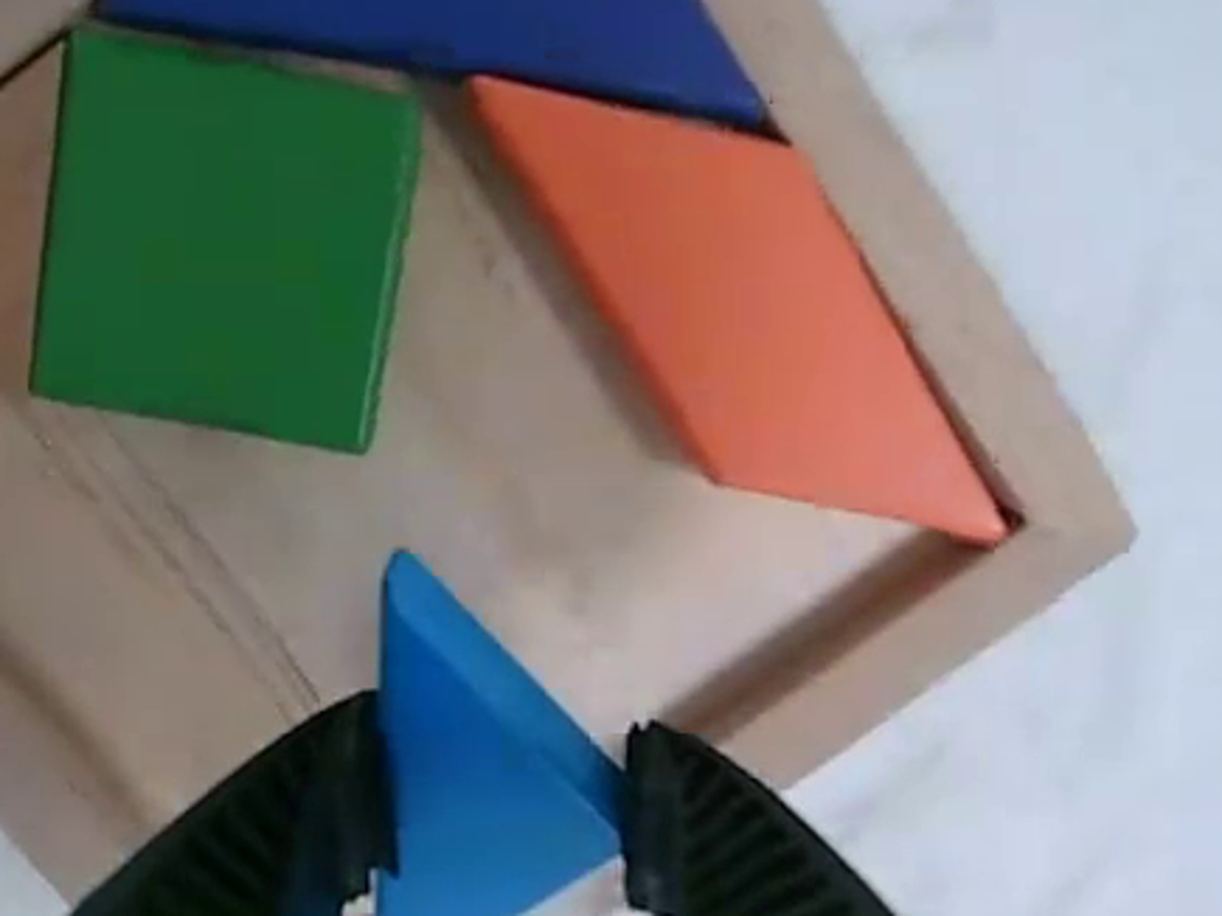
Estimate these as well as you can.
Q1. What's the z-distance of the small light blue triangle at (459, 765) from the camera?
A1. The camera is separated from the small light blue triangle at (459, 765) by 12.2 centimetres.

Q2. Not the length, the width: how wide is the green square at (226, 229)?
A2. The green square at (226, 229) is roughly 3.3 centimetres across.

Q3. I'd like the distance from the camera to the orange parallelogram at (726, 302).
A3. Looking through the camera, the orange parallelogram at (726, 302) is about 13.1 centimetres away.

Q4. So how far away from us is the green square at (226, 229) in this picture?
A4. From the look of it, the green square at (226, 229) is 12.1 centimetres from the camera.

